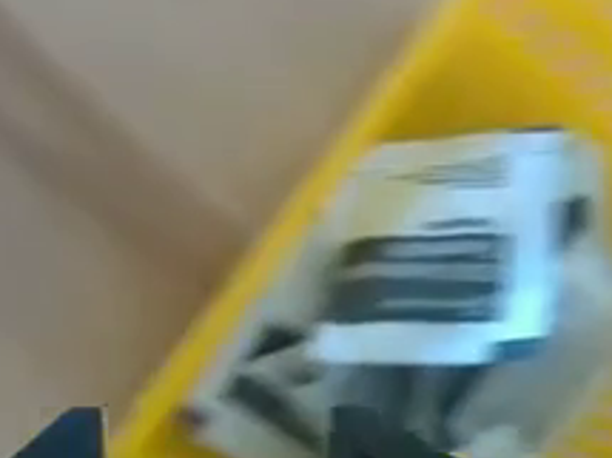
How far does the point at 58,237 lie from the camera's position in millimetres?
207

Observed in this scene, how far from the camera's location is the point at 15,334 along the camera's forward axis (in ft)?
0.667

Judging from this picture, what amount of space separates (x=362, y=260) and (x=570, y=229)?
5.3 centimetres

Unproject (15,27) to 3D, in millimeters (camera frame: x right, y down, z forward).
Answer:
(-65, -46, 205)

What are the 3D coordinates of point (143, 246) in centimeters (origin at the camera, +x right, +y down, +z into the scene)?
(-3.8, 0.4, 21.4)

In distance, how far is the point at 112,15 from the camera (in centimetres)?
21.2

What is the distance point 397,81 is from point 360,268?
0.038 meters

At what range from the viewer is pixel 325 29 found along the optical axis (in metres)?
0.229

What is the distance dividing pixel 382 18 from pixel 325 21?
0.014 m

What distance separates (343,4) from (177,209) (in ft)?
0.208

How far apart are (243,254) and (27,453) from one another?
0.444ft

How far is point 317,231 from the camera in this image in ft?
0.622

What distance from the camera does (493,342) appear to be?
180mm

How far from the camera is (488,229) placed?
0.186m

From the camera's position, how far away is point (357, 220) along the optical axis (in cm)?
19.0

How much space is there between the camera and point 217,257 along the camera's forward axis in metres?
0.219

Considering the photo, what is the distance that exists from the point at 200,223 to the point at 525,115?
0.085 meters

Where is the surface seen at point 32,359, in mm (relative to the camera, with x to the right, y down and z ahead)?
(-62, 30, 205)
